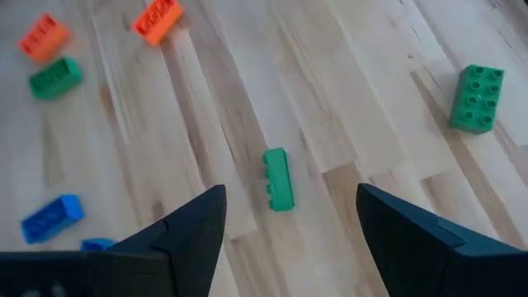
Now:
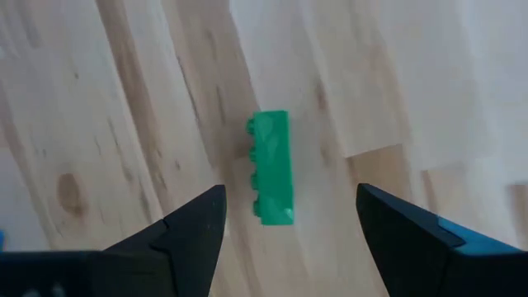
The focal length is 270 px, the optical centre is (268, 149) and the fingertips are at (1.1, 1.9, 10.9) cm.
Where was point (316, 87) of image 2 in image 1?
[300, 135]
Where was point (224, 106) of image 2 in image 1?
[249, 151]
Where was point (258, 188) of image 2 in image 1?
[271, 192]
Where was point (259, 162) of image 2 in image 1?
[270, 177]
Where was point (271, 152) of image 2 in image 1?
[276, 169]
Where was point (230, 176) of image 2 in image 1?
[254, 190]
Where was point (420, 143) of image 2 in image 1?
[364, 160]
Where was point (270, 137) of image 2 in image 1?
[275, 162]
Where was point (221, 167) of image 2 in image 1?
[249, 186]
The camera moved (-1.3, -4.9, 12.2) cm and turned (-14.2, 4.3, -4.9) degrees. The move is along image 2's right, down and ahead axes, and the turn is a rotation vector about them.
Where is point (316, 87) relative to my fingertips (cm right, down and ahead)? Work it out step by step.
In image 1: (300, 135)
Lens distortion: small
With the camera's turn undone = (300, 135) rotated by (14.2, -4.3, 4.9) degrees = (285, 68)
Parallax in x = 285 - 316 = -31 px
Pixels from centre = 285 - 268 = 17 px
Depth = (focal length * move right - pixels from centre * move ahead) / parallax = (270 * (-1.3) - 17 * 12.2) / (-31) = (-351 - 207.4) / (-31) = -558.4 / (-31) = 18.0 cm
Right of the camera = (x - centre x) * depth / focal length = (316 - 268) * 18.0 / 270 = 3.2 cm
Down from the camera = (y - centre y) * depth / focal length = (87 - 149) * 18.0 / 270 = -4.1 cm
Offset = (right, down, depth) - fingertips = (3.2, -4.1, 18.0) - (1.1, 1.9, 10.9) = (2.1, -6.0, 7.1) cm
Between the fingers? no
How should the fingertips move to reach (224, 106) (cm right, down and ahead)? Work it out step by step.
In image 1: (249, 151)
Lens distortion: small
With the camera's turn undone = (249, 151) rotated by (14.2, -4.3, 4.9) degrees = (230, 80)
Parallax in y = 80 - 106 = -26 px
Pixels from centre = 80 - 149 = -69 px
Depth = (focal length * move down - pixels from centre * move ahead) / parallax = (270 * (-4.9) - (-69) * 12.2) / (-26) = (-1323 - (-841.8)) / (-26) = -481.2 / (-26) = 18.5 cm
Right of the camera = (x - centre x) * depth / focal length = (224 - 268) * 18.5 / 270 = -3.0 cm
Down from the camera = (y - centre y) * depth / focal length = (106 - 149) * 18.5 / 270 = -2.9 cm
Offset = (right, down, depth) - fingertips = (-3.0, -2.9, 18.5) - (1.1, 1.9, 10.9) = (-4.1, -4.8, 7.6) cm
Between the fingers? no
